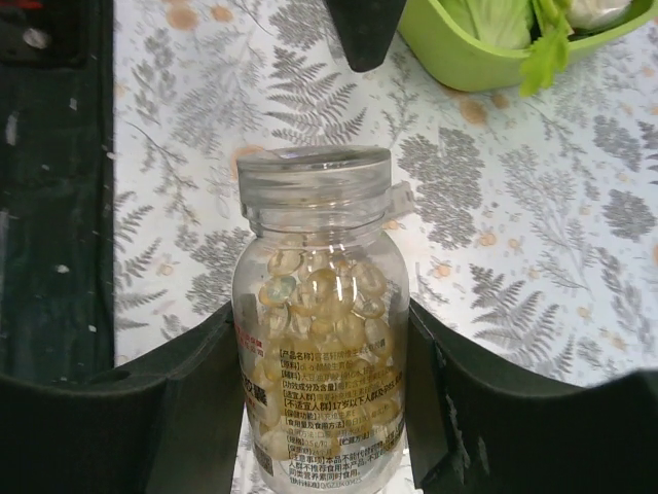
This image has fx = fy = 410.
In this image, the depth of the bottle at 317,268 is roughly 96 millimeters.
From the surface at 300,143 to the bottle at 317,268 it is 295 millimeters.
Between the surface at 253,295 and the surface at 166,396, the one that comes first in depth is the surface at 166,396.
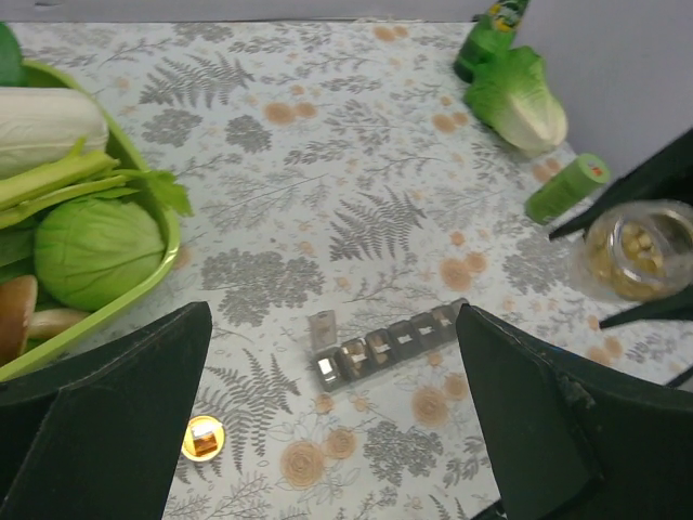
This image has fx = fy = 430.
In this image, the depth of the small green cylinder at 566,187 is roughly 566 millimeters.
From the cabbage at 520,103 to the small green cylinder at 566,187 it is 150 millimeters.
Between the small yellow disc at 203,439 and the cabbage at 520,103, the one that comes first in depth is the small yellow disc.
